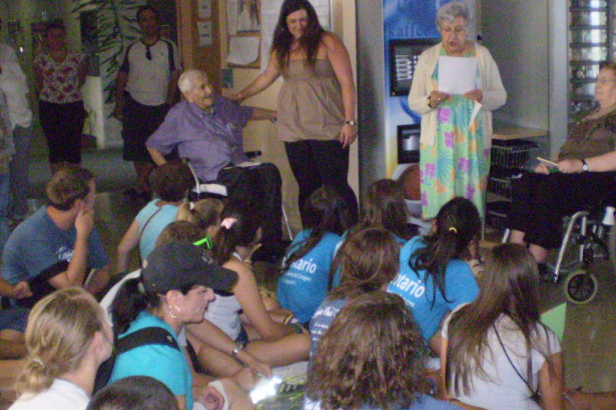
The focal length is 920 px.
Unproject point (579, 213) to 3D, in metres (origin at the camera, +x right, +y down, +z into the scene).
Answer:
(1.49, 0.05, 4.98)

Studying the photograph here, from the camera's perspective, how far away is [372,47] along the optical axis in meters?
6.11

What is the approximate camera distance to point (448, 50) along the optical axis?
5.48 meters

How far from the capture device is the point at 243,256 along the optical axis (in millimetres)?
3889

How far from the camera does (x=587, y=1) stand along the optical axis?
6601 mm

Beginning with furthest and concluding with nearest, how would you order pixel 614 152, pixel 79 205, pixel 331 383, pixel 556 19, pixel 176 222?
pixel 556 19 → pixel 614 152 → pixel 79 205 → pixel 176 222 → pixel 331 383

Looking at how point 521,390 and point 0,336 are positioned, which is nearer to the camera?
point 521,390

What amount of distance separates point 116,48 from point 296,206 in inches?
288

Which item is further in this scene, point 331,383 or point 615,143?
point 615,143

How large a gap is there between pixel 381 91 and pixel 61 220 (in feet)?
9.07

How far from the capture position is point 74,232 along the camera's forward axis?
4.02 meters

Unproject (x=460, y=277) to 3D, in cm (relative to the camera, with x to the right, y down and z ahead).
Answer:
(57, 27, 343)

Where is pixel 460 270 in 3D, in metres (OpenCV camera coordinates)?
(0.58, 0.25, 3.44)

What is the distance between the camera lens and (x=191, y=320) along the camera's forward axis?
261 centimetres

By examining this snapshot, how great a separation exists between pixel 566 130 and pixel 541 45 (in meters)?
0.63

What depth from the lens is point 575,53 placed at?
261 inches

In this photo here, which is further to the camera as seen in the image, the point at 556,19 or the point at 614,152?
the point at 556,19

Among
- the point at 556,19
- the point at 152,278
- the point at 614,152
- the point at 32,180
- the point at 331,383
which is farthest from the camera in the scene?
the point at 32,180

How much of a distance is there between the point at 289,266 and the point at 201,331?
71 cm

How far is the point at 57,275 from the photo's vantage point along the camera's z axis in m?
3.89

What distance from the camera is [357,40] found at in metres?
6.25

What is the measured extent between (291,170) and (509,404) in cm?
371

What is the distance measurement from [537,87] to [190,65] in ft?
10.5
